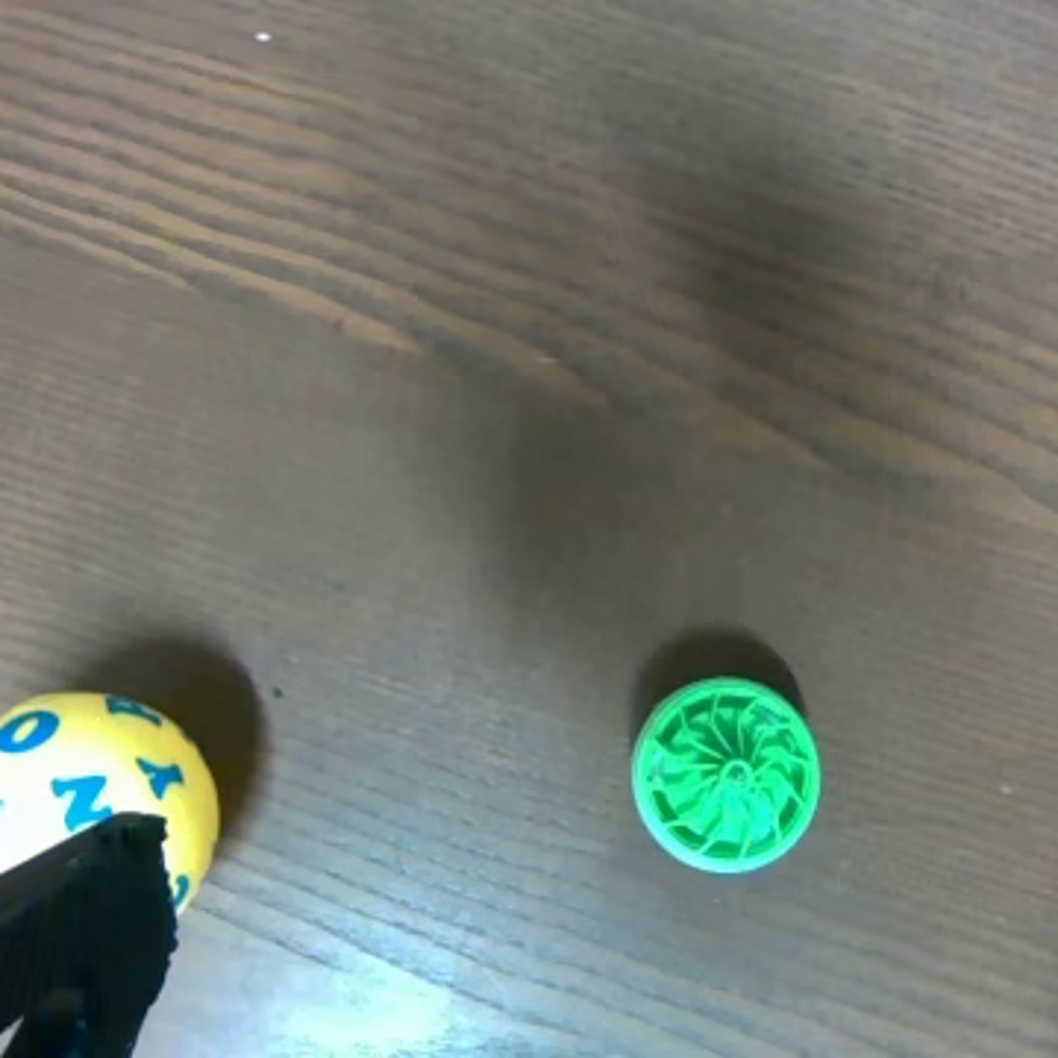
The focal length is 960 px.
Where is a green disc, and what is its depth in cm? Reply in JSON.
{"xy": [727, 765], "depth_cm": 25.7}
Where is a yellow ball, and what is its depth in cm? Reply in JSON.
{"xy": [80, 759], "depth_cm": 21.9}
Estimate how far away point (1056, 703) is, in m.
0.295
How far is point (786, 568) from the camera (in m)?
0.297
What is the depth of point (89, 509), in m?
0.287
